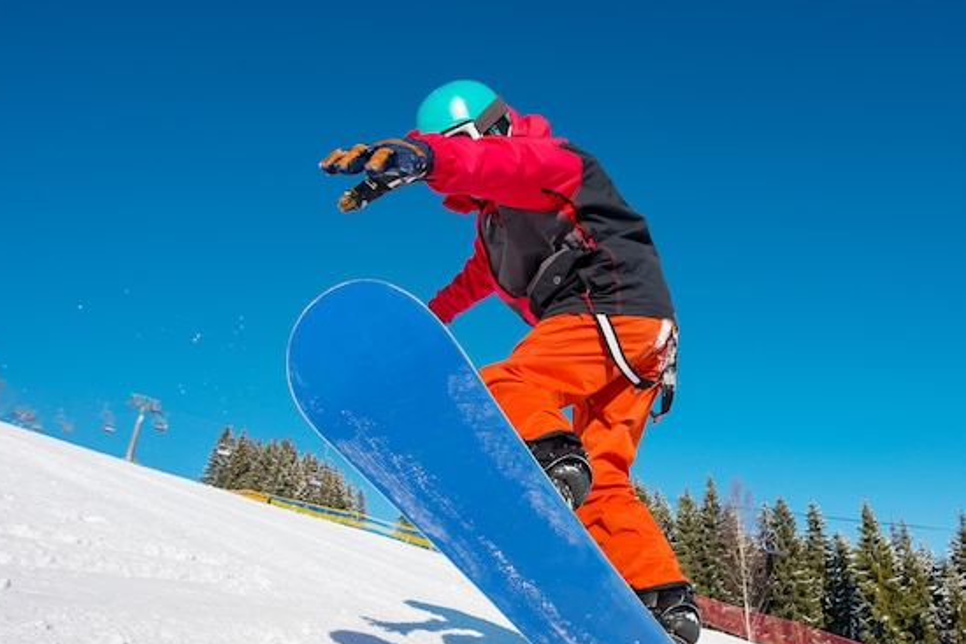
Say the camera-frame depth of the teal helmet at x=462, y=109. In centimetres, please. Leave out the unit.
225
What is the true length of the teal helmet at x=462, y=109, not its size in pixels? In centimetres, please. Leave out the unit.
27
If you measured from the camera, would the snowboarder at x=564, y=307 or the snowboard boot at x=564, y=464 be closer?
snowboard boot
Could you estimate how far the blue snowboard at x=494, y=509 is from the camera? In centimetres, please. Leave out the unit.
180
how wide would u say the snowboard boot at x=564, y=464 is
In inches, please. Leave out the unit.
4
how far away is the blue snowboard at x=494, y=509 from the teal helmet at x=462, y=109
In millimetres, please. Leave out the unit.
1205
